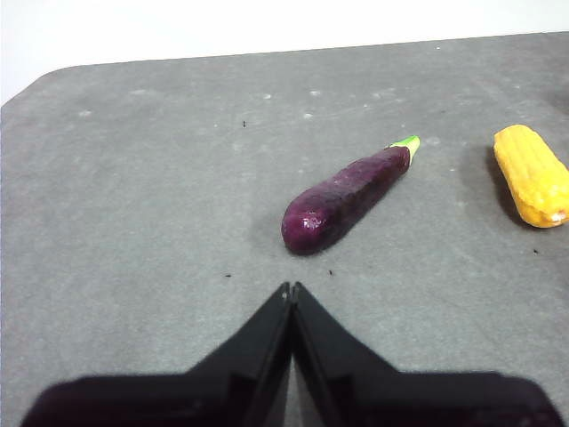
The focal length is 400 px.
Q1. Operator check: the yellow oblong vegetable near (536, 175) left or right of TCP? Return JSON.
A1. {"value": "right"}

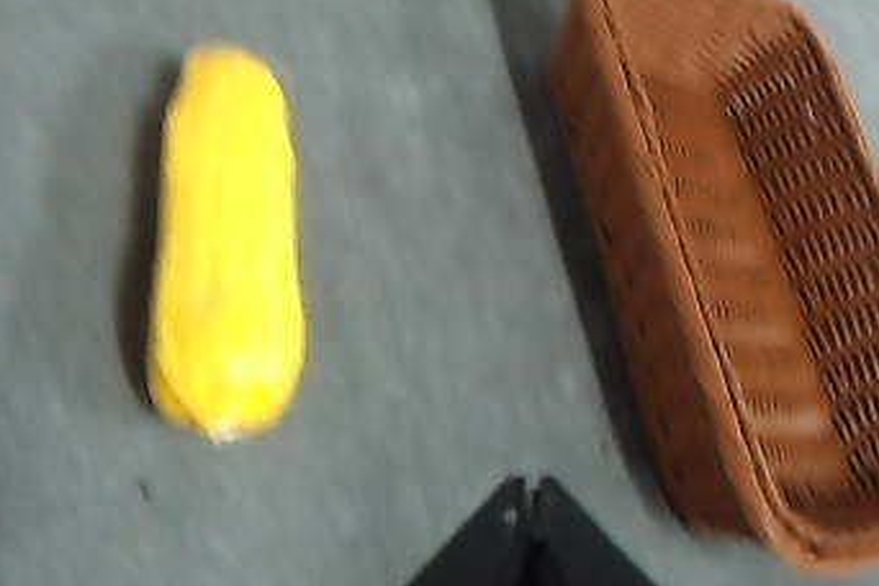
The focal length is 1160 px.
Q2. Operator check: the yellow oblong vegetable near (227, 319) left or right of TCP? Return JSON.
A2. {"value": "left"}

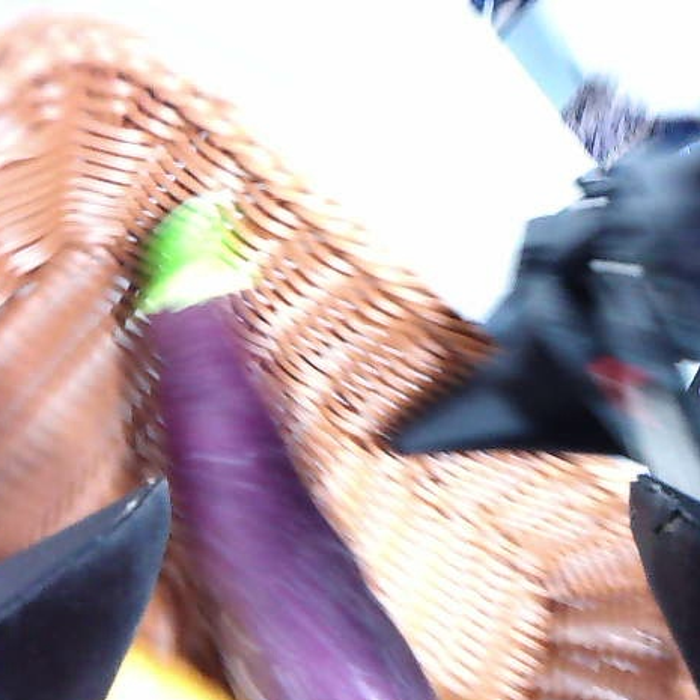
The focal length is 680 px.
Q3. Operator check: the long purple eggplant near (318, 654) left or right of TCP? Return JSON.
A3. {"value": "left"}

